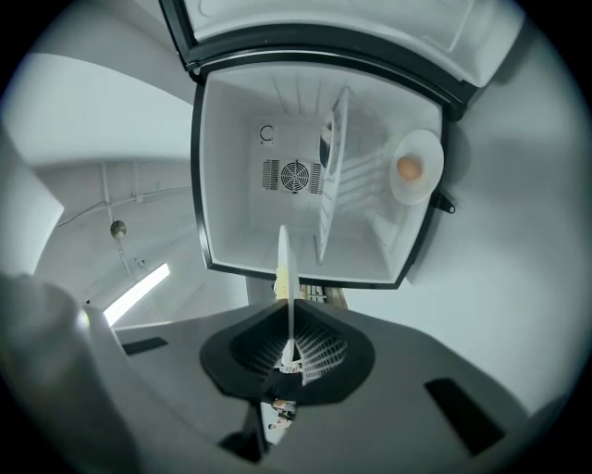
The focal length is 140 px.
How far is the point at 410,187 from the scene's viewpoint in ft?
0.741

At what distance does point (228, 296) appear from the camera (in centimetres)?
330.0

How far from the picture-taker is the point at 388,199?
1.044 feet

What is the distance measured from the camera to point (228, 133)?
0.817 feet

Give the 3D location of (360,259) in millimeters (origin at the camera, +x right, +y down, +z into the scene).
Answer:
(165, 66, 328)

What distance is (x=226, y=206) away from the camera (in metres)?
0.306

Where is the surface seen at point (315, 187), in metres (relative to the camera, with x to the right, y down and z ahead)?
(0.065, -0.138, 0.406)

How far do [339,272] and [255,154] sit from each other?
1.306ft

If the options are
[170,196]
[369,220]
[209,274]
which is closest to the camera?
[369,220]

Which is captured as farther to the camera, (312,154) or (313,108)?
(312,154)

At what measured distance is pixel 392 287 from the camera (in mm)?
279

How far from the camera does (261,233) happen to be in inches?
16.76

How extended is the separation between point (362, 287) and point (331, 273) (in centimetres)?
8.0

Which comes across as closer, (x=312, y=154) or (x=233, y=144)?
(x=233, y=144)

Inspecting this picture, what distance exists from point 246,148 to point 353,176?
1.063 feet

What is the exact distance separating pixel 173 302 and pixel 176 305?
12.6 centimetres

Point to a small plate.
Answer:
(425, 148)

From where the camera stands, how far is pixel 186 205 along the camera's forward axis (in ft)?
7.949
